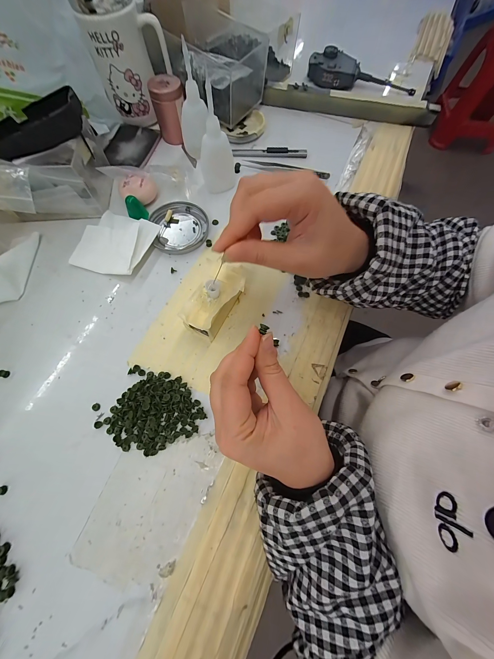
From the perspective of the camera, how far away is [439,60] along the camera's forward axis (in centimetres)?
45.7

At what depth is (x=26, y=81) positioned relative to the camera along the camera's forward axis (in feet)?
1.061

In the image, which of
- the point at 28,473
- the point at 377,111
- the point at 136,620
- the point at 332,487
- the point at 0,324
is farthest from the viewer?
the point at 377,111

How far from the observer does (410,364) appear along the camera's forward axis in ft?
0.733

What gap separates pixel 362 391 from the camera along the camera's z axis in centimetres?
28.4

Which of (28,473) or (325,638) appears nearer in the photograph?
(325,638)

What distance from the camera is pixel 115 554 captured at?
0.196m

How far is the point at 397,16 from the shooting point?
2.228 feet

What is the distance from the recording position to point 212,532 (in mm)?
196

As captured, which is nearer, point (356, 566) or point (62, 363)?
point (356, 566)

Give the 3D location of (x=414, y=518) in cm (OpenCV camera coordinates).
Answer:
(11.3, 12.7, 15.8)

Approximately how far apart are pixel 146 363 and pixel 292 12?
3.318ft

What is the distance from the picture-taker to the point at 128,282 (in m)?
0.282

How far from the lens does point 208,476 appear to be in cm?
21.5

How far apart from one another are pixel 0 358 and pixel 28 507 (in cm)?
15.1

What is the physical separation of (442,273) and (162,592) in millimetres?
385

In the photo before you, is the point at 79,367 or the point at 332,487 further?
the point at 79,367

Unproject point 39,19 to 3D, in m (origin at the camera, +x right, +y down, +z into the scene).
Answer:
(-0.266, -0.397, 0.300)

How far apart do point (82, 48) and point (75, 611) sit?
625 millimetres

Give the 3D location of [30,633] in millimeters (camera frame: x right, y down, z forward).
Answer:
(-165, 232, 179)

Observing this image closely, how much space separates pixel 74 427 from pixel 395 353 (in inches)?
15.04

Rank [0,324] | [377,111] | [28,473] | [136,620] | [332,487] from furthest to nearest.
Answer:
[377,111], [0,324], [28,473], [136,620], [332,487]

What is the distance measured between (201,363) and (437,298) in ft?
0.924
